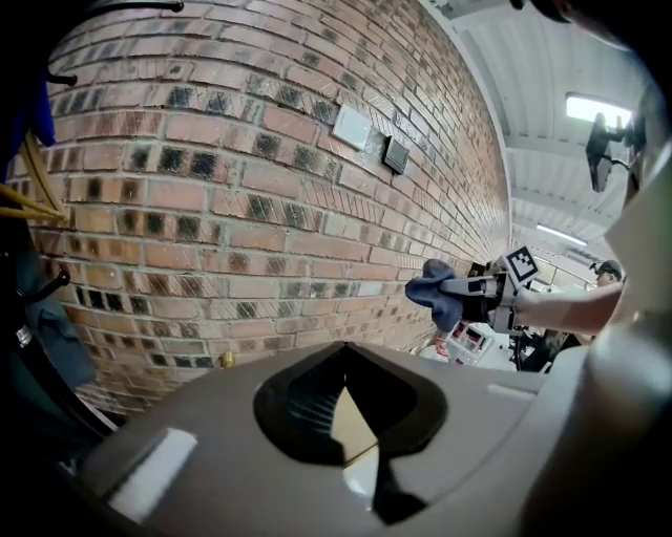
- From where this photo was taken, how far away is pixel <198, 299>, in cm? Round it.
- 28 centimetres.
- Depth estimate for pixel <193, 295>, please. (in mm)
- 268 millimetres.
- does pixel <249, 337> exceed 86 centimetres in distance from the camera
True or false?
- False.
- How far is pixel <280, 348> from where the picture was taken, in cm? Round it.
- 44 centimetres.
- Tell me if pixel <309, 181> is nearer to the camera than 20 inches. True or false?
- True.
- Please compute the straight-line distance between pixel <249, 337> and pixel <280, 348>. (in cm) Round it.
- 11 centimetres.
